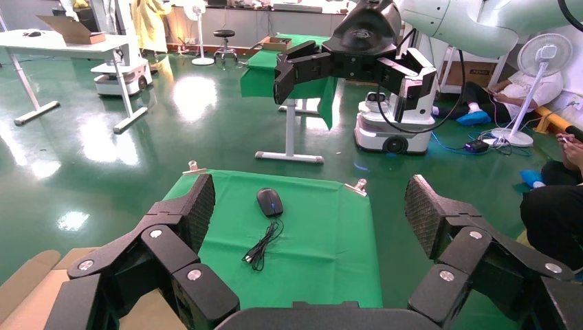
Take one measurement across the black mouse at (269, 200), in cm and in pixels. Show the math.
True size ≈ 8.8 cm
Edges: (263, 188), (276, 216)
Apparent size = √((276 - 263)² + (216 - 188)²) = 31 px
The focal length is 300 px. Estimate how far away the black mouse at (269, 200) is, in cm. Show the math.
Depth = focal length × true size / apparent size = 300 × 8.8 / 31 = 85.2 cm
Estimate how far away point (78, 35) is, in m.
2.44
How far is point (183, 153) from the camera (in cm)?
248.7
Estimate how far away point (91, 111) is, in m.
3.10
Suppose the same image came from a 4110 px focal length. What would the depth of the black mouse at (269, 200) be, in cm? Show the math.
Depth = focal length × true size / apparent size = 4110 × 8.8 / 31 = 1166.7 cm
